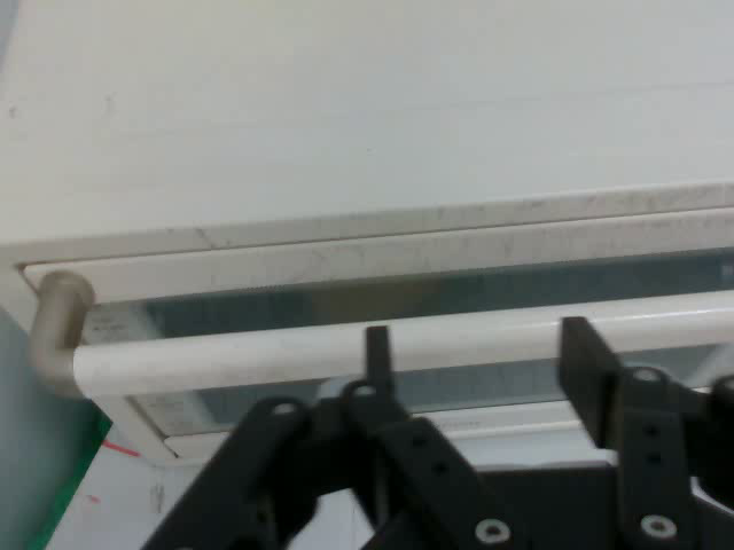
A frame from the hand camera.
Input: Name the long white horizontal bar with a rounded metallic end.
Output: A handle
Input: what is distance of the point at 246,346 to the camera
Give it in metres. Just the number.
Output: 0.254
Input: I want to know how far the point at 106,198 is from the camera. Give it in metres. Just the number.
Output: 0.270
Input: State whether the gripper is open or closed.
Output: Open
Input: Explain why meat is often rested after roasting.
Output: Resting lets the juices settle back through the meat, so less is lost when it is carved.
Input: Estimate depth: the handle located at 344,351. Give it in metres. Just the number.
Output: 0.253
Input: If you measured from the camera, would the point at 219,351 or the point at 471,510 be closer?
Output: point at 471,510
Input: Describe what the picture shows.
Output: A black robot gripper is in front of a white appliance-like unit with a long white handle across a glass panel.
